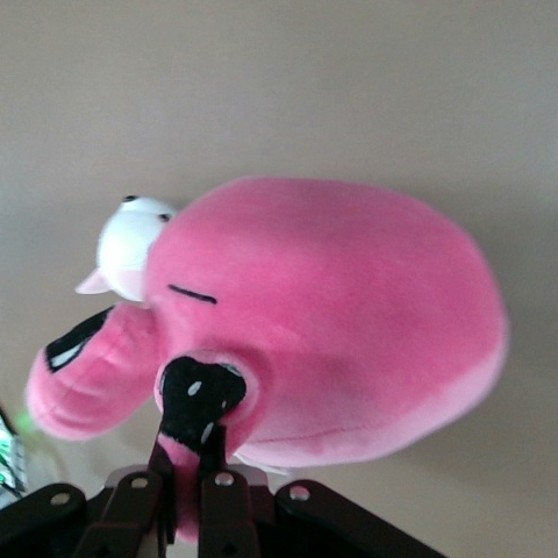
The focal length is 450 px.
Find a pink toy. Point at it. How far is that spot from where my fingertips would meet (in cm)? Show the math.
Where the fingertips would meet: pixel (193, 444), depth ≈ 16.4 cm
Pink toy: pixel (329, 313), depth ≈ 16.7 cm
Ahead = object depth - fingertip depth = 16.7 - 16.4 = 0.3 cm
Right of the fingertips ≈ 5.1 cm
Down from the fingertips ≈ -4.8 cm
Distance = √(ahead² + right² + down²) = √(0.3² + 5.1² + (-4.8)²) = 7.0 cm
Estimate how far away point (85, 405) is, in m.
0.17
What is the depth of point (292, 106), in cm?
48.9
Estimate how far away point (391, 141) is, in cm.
44.2
